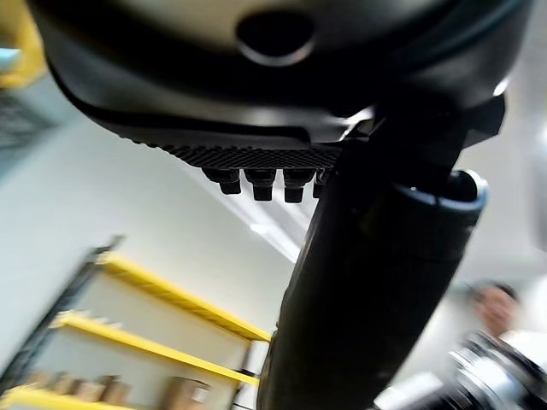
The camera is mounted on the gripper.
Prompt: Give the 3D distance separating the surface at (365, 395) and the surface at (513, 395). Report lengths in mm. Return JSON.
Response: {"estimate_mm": 207}

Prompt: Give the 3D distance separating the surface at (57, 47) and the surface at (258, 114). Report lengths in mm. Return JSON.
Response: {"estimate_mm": 37}

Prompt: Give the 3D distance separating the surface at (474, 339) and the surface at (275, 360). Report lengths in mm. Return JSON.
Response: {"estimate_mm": 247}

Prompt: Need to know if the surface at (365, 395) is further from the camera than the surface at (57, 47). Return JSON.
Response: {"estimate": true}

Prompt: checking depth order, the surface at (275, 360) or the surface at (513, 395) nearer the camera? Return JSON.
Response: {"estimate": "surface at (275, 360)"}

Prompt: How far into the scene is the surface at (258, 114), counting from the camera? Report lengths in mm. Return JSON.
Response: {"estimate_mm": 56}

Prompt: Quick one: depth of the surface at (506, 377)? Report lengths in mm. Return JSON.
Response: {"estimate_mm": 196}

